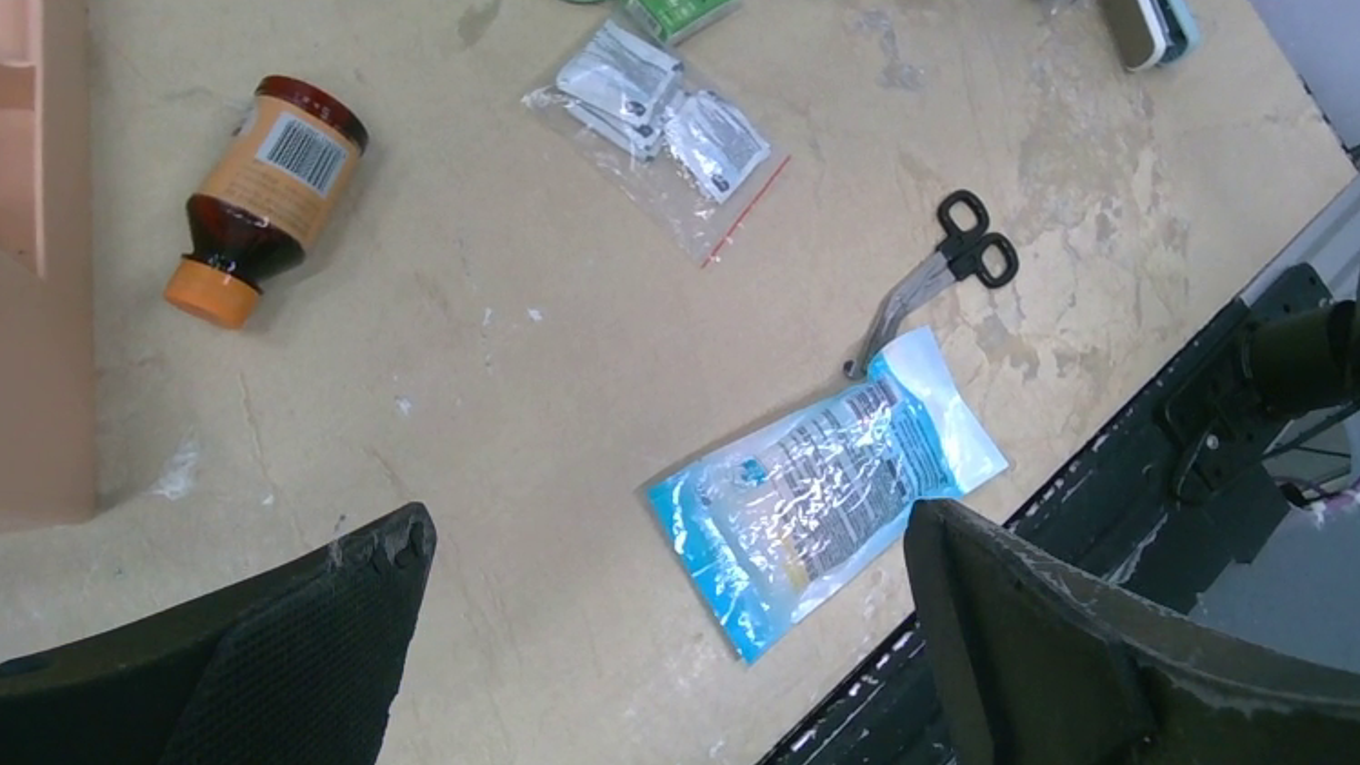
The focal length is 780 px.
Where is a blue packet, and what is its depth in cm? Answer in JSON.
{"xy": [784, 507], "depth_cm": 37.6}
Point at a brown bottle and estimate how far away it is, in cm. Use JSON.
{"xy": [260, 206], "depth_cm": 29.3}
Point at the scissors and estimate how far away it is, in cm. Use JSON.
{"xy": [955, 262], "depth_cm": 45.3}
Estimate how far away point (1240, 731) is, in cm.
6.2
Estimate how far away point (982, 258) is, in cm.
46.0
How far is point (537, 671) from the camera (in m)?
0.335
